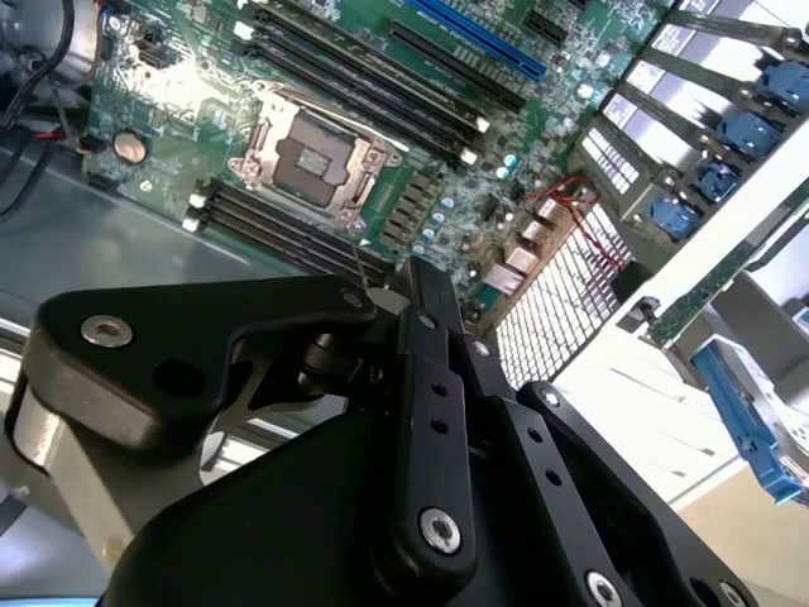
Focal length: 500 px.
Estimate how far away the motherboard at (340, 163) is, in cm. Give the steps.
Physical span ≈ 32.6 cm
Endpoints: (85, 163), (566, 163)
Span in pixels = 566 − 85 = 481 px
Distance from the camera = focal length × physical span / span in pixels = 500 × 32.6 / 481 = 33.9 cm
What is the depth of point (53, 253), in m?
0.286
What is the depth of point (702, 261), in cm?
19.3
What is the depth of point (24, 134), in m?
0.336
